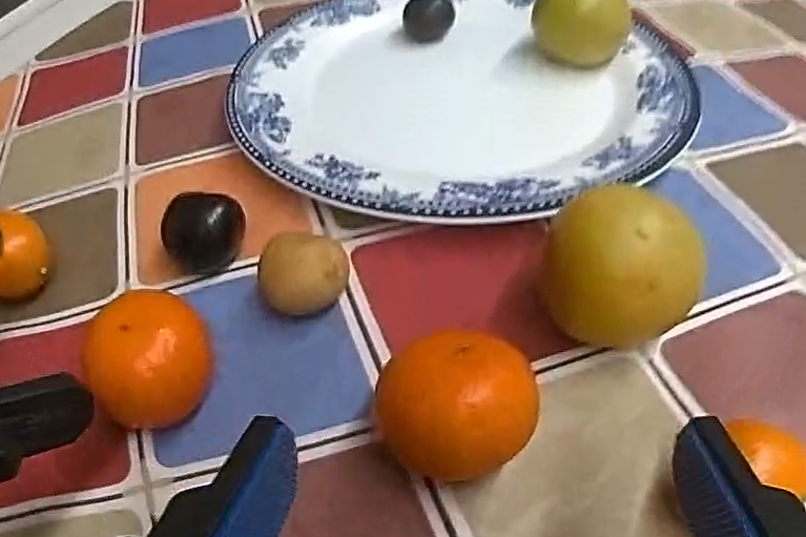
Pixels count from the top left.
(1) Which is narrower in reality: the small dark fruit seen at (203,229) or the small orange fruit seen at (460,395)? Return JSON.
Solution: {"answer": "small dark fruit"}
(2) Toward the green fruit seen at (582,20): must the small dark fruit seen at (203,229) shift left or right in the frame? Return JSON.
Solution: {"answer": "right"}
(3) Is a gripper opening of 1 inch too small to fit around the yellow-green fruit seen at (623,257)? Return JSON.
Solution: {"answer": true}
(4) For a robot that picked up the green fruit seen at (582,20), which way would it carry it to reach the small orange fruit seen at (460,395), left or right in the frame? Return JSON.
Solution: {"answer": "left"}
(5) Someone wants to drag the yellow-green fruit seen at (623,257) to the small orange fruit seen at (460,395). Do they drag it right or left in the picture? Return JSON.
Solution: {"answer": "left"}
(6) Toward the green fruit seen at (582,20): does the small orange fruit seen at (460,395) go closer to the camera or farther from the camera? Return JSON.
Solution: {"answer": "farther"}
